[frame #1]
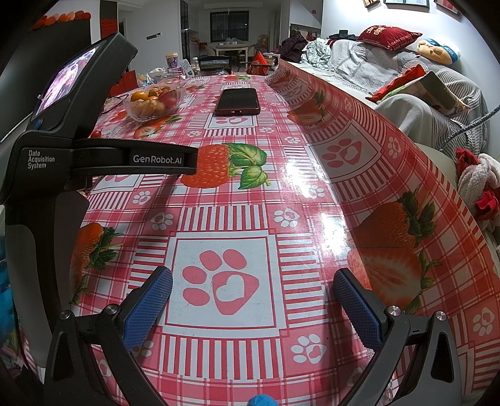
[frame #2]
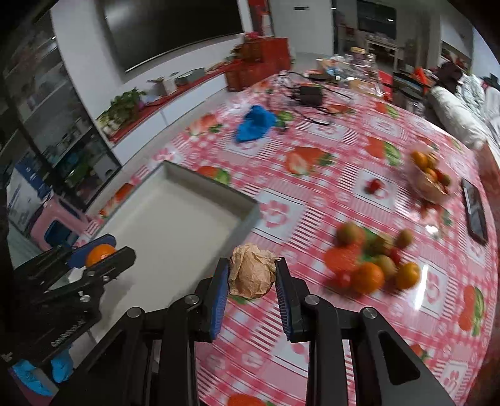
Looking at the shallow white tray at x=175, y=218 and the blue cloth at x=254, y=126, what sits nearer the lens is the shallow white tray.
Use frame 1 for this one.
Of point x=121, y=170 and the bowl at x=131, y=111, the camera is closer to point x=121, y=170.
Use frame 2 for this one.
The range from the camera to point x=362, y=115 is three hundred eighty-eight millimetres.
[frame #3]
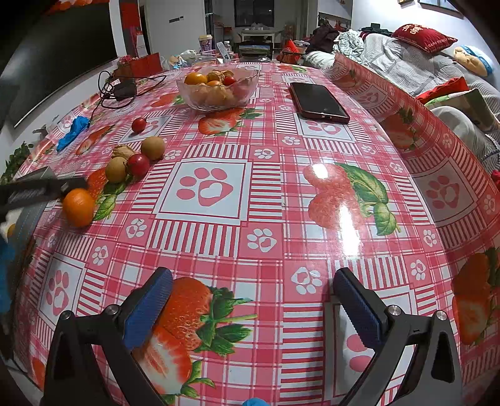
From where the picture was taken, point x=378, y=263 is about one hundred twelve millimetres away.
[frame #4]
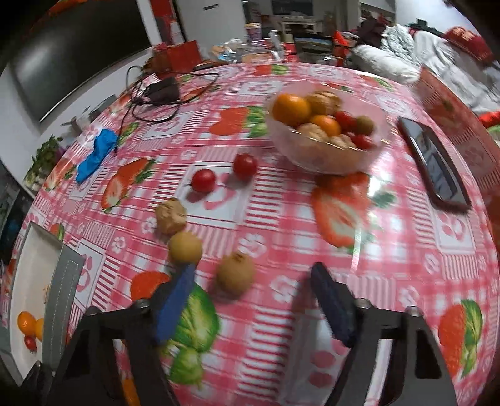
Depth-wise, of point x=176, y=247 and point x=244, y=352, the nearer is point x=244, y=352.
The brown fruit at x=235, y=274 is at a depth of one hundred nine millimetres.
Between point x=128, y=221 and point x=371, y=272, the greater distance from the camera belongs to point x=128, y=221.
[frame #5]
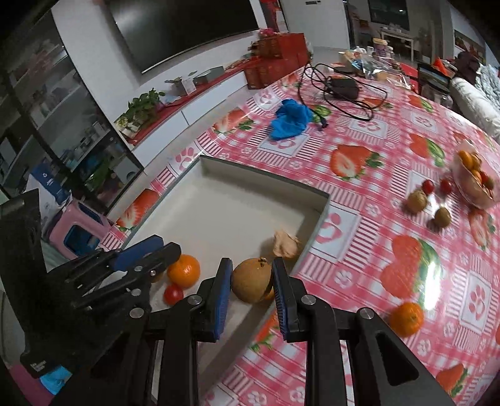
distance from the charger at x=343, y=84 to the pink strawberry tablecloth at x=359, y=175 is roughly two hundred seventy-one millimetres
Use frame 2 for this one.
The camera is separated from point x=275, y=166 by three hundred ten millimetres.
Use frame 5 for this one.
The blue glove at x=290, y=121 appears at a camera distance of three hundred twenty-six millimetres.
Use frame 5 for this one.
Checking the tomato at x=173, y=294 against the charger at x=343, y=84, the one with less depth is the tomato.
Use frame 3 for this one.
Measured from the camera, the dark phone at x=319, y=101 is two hundred fifty millimetres away.
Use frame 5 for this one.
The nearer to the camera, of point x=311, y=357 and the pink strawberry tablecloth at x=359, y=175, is point x=311, y=357.
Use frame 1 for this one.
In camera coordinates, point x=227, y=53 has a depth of four thousand ninety-seven millimetres.
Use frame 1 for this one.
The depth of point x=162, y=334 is eighty-five millimetres.
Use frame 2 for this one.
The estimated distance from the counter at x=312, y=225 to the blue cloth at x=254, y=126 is two hundred forty-nine millimetres.
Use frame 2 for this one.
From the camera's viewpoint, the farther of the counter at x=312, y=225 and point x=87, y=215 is point x=87, y=215.
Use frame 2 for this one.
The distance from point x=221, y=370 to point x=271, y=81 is six hundred eighty-six millimetres.
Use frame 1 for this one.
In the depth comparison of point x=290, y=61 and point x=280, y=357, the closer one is point x=280, y=357.
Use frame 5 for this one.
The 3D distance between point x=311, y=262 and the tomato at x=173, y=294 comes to one hundred forty-nine millimetres.
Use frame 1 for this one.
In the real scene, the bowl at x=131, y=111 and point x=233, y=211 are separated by two hundred eighty-nine millimetres, point to point.
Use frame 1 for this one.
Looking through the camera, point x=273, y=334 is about eighty-nine millimetres away.
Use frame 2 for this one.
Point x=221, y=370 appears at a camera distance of one hundred fifty-three millimetres.
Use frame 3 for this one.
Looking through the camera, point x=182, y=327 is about ninety-two millimetres away.
